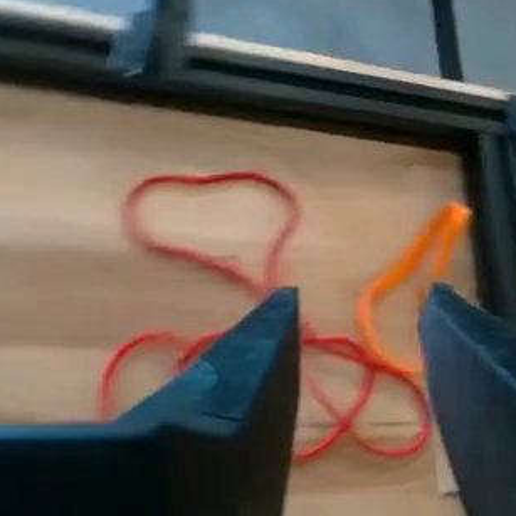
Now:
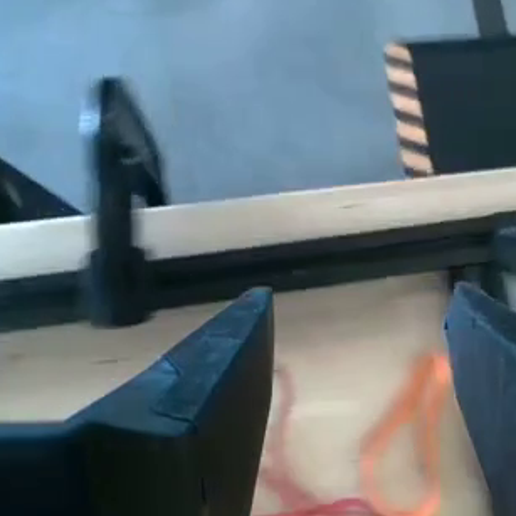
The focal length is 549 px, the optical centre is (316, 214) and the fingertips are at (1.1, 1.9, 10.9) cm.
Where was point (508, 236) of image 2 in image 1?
out of view
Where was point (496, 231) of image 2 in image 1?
[509, 109]
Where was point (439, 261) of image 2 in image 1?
[454, 121]
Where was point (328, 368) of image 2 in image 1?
[336, 206]
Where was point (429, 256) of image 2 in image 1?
[445, 114]
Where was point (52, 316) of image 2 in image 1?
[82, 63]
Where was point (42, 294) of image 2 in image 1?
[75, 46]
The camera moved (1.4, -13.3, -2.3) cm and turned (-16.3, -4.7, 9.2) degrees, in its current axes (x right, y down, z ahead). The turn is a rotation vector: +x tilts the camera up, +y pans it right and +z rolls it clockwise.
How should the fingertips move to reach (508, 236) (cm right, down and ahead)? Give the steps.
Match in image 1: out of view, so can't triangulate
Depth by eye ≈ 23.4 cm
Right of the camera = (x − centre x) × depth ÷ focal length = (508 − 316) × 23.4 ÷ 549 = 8.2 cm
Down from the camera = (y − centre y) × depth ÷ focal length = (236 − 214) × 23.4 ÷ 549 = 0.9 cm
From the fingertips = (right, down, depth) − fingertips = (8.2, 0.9, 23.4) − (1.1, 1.9, 10.9) = (7.1, -1.0, 12.5) cm
If I closed now, would that point be between the fingertips? no
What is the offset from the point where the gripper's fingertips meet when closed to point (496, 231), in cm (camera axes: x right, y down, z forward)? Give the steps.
Match in image 1: (509, 109)
Lens distortion: small
Without the rotation = (509, 109) rotated by (16.3, 4.7, -9.2) degrees = (551, -114)
Parallax in y = -114 − 231 = -345 px
Pixels from centre = -114 − 214 = -328 px
Depth = (focal length × move down − pixels from centre × move ahead) ÷ parallax = (549 × (-13.3) − (-328) × (-2.3)) ÷ (-345) = (-7301.7 − 754.4) ÷ (-345) = -8056.1 ÷ (-345) = 23.4 cm
Right of the camera = (x − centre x) × depth ÷ focal length = (496 − 316) × 23.4 ÷ 549 = 7.7 cm
Down from the camera = (y − centre y) × depth ÷ focal length = (231 − 214) × 23.4 ÷ 549 = 0.7 cm
From the fingertips = (right, down, depth) − fingertips = (7.7, 0.7, 23.4) − (1.1, 1.9, 10.9) = (6.6, -1.2, 12.5) cm
If I closed now, would that point be between the fingertips? no
